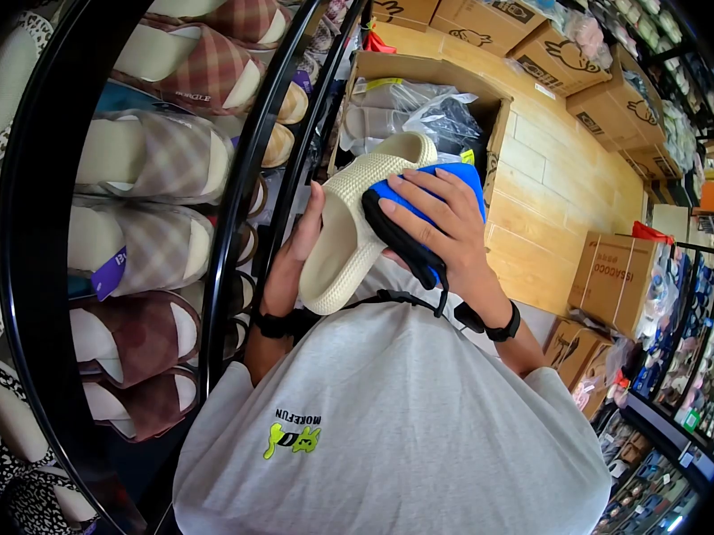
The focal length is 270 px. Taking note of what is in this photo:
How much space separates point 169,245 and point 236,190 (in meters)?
0.101

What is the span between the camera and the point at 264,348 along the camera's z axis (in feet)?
1.259

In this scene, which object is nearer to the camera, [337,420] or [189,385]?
[337,420]

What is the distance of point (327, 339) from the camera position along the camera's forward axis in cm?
30.7

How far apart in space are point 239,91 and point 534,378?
1.873 ft

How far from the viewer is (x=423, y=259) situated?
0.251m

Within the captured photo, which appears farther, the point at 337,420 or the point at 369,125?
the point at 369,125

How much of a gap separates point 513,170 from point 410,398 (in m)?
1.740

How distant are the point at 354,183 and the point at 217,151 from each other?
0.170m

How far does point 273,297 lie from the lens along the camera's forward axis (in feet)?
1.215

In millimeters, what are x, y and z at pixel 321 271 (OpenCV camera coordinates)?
(-44, 5, 337)

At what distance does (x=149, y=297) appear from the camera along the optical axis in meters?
0.261

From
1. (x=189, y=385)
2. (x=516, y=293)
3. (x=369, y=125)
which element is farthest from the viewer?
(x=516, y=293)

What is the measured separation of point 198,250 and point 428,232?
0.259 metres

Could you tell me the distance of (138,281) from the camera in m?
0.204

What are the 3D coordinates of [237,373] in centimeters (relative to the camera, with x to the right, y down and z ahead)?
(-15.9, 14.3, 32.2)

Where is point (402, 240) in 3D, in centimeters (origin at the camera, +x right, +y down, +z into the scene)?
(4.1, -2.4, 24.6)

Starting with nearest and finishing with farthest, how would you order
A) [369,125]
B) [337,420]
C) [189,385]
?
[337,420]
[189,385]
[369,125]

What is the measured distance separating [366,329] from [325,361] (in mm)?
71

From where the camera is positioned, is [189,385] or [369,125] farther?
[369,125]

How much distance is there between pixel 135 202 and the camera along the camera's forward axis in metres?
0.223

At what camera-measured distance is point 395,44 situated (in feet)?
4.890

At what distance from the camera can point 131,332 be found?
8.50 inches
